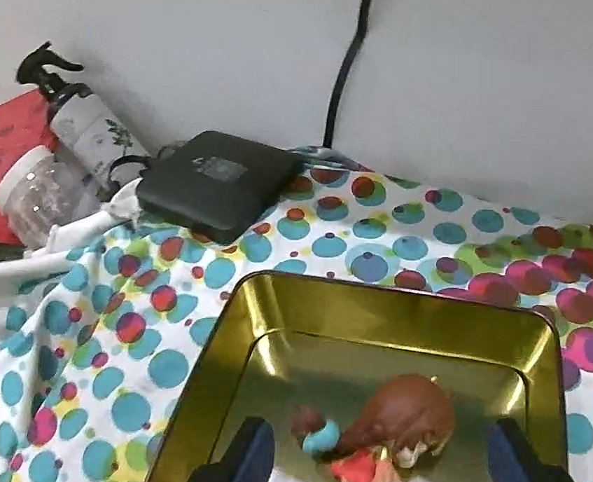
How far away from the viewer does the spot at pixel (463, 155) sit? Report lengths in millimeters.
318 millimeters
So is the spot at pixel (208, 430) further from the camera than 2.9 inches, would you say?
Yep
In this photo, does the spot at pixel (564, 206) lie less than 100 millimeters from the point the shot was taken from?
Nope
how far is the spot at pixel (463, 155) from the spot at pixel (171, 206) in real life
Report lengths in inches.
9.0 inches
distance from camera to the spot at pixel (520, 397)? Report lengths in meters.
0.190 meters
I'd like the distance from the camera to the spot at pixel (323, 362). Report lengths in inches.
8.8 inches
